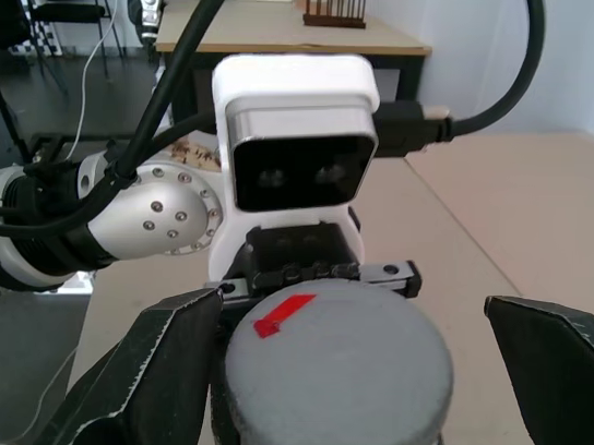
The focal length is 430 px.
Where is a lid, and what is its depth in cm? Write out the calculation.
Pixel: (341, 387)
Endpoints: (226, 359), (448, 404)
Apparent size = sqrt((448 - 226)**2 + (404 - 359)**2) = 227 px
True size ~ 4.4 cm
Distance from the camera = focal length * true size / apparent size = 430 * 4.4 / 227 = 8.3 cm
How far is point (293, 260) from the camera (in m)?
0.144
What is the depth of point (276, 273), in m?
0.137
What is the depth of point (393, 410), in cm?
7.7
